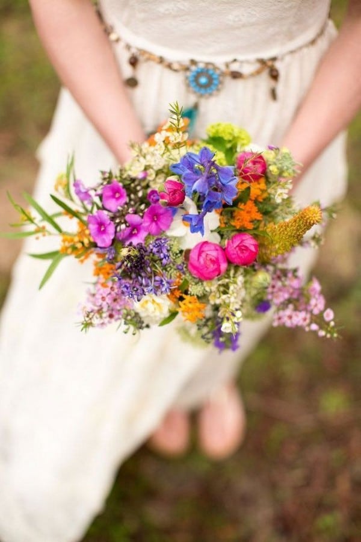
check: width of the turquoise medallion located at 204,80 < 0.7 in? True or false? False.
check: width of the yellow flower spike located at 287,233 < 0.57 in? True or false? False.
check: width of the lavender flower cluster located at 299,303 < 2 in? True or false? False.
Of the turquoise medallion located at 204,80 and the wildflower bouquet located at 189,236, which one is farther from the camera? The turquoise medallion is more distant.
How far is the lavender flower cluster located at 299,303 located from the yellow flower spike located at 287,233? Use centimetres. Around 11.8 cm.
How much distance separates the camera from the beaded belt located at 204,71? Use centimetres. About 103.0 cm.
